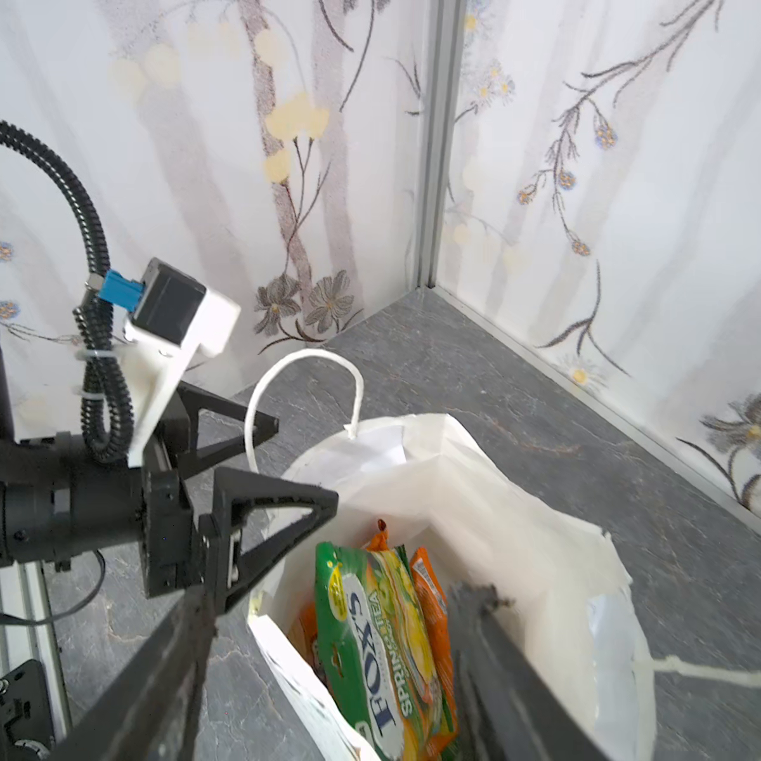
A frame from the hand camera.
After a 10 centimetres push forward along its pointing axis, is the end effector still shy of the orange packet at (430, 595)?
yes
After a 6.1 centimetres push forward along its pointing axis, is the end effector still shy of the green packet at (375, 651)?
yes
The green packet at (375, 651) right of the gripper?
yes
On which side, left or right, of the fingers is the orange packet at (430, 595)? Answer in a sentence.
To bring the tool in line with the orange packet at (430, 595), nudge it right.
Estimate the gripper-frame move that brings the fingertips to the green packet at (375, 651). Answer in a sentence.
In the end effector's own frame, reaching the green packet at (375, 651) takes a move of 3.5 centimetres right, 20.3 centimetres down and 11.5 centimetres forward.
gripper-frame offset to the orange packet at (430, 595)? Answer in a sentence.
In the gripper frame, the offset from the fingertips to the orange packet at (430, 595) is 9.8 centimetres right, 26.3 centimetres down and 19.8 centimetres forward.
